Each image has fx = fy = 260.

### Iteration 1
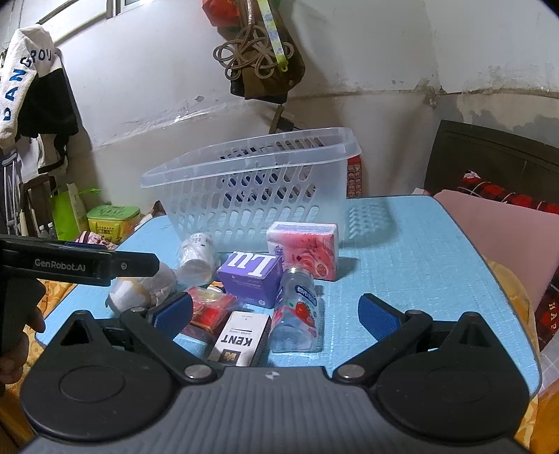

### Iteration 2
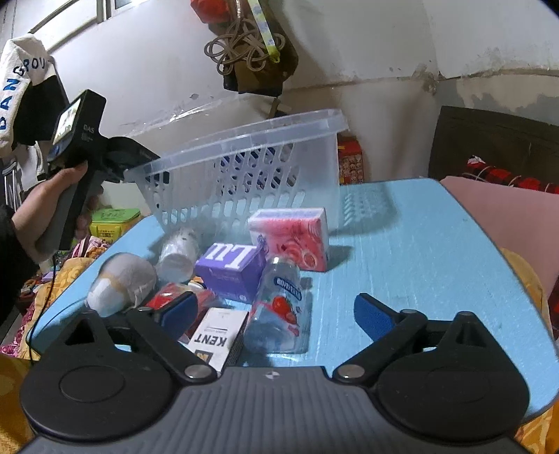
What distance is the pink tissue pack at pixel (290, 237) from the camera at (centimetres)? 22.1
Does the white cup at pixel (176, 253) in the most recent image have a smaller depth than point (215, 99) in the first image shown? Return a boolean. True
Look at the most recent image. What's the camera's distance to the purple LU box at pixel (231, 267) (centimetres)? 19.9
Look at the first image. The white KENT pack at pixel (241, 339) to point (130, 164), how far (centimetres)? 116.2
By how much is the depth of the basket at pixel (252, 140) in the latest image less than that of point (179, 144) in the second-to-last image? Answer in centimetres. 82.0
